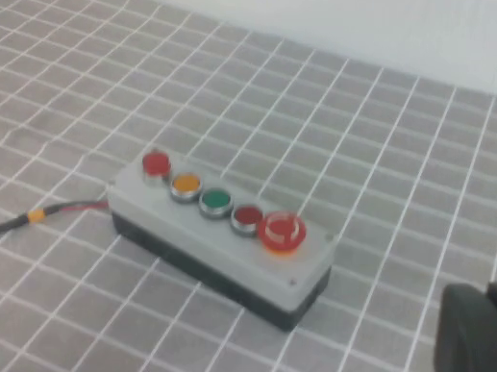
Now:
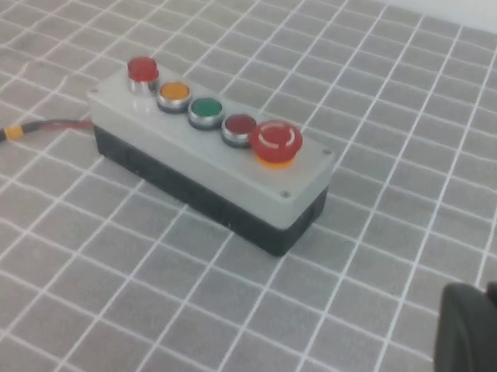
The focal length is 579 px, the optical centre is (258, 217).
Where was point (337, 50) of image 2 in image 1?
[337, 117]
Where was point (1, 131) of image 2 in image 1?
[25, 214]
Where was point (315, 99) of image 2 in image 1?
[317, 169]
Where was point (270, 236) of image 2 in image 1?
[279, 315]
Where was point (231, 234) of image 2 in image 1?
[242, 309]
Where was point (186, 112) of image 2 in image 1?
[197, 203]
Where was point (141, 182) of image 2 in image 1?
[157, 260]
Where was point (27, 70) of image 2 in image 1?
[46, 150]
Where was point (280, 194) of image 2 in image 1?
[287, 282]
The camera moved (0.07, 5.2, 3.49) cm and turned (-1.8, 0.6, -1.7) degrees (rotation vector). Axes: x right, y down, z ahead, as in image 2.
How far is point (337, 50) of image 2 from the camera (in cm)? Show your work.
In image 1: (337, 117)
Lens distortion: small
With the camera's turn undone = (337, 117) rotated by (1.8, -0.6, 1.7) degrees = (334, 101)
Disparity in y = 101 - 50 = 51 px
Pixels from centre = 101 - 217 = -116 px
Depth = (focal length * move down - pixels from centre * move ahead) / disparity = (579 * 5.2 - (-116) * 3.49) / 51 = (3010.8 - (-404.84)) / 51 = 3415.64 / 51 = 67.0 cm
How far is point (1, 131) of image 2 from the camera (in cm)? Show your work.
In image 1: (25, 214)
Lens distortion: small
With the camera's turn undone = (25, 214) rotated by (1.8, -0.6, 1.7) degrees = (18, 189)
Disparity in y = 189 - 131 = 58 px
Pixels from centre = 189 - 217 = -28 px
Depth = (focal length * move down - pixels from centre * move ahead) / disparity = (579 * 5.2 - (-28) * 3.49) / 58 = (3010.8 - (-97.72)) / 58 = 3108.52 / 58 = 53.6 cm
